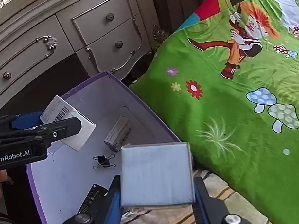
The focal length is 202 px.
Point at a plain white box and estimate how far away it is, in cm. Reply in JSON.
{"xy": [157, 175], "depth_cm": 10.3}
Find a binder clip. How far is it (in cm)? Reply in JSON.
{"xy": [103, 160], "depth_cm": 41.5}
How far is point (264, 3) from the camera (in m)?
0.41
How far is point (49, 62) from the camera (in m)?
0.54
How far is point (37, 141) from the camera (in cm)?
13.7
